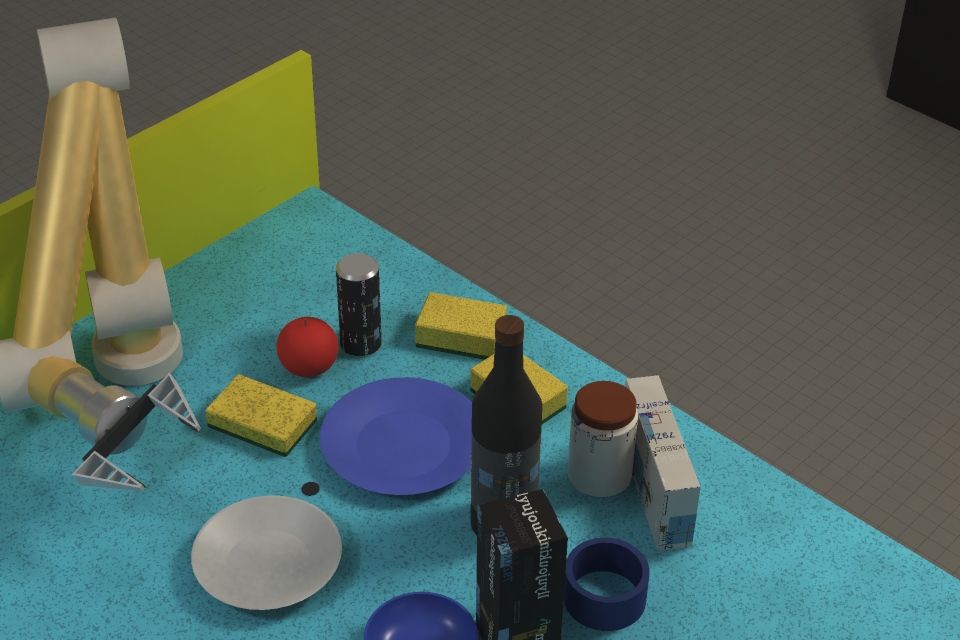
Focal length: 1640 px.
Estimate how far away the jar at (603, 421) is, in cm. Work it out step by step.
Actual size ≈ 13.8 cm
Opposite edges: (599, 496), (606, 381)
Size in pixels = sqrt((606 - 599)^2 + (496 - 381)^2) = 115 px
Depth = focal length * actual size / size in pixels = 1640 * 13.8 / 115 = 196.8 cm
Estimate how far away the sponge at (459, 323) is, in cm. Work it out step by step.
Actual size ≈ 7.5 cm
Opposite edges: (454, 353), (464, 298)
Size in pixels = sqrt((464 - 454)^2 + (353 - 298)^2) = 56 px
Depth = focal length * actual size / size in pixels = 1640 * 7.5 / 56 = 219.6 cm
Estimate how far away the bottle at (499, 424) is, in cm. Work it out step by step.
Actual size ≈ 7.3 cm
Opposite edges: (472, 424), (540, 426)
Size in pixels = sqrt((540 - 472)^2 + (426 - 424)^2) = 68 px
Depth = focal length * actual size / size in pixels = 1640 * 7.3 / 68 = 176.1 cm
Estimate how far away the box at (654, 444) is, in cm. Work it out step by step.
Actual size ≈ 20.6 cm
Opposite edges: (632, 378), (688, 546)
Size in pixels = sqrt((688 - 632)^2 + (546 - 378)^2) = 177 px
Depth = focal length * actual size / size in pixels = 1640 * 20.6 / 177 = 190.9 cm
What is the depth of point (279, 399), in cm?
199.5
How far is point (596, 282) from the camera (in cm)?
349.6
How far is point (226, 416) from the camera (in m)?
1.972
